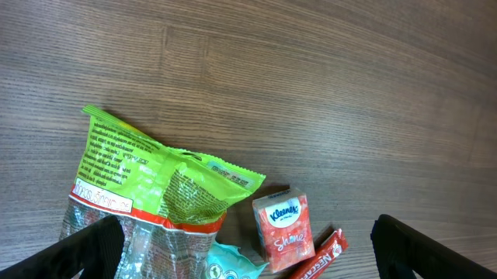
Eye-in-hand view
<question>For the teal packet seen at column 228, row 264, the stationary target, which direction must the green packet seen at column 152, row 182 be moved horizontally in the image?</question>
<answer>right</answer>
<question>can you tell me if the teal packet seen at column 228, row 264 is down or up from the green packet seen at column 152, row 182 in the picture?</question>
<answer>down</answer>
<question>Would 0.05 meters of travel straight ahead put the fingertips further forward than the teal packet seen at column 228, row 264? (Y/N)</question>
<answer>N</answer>
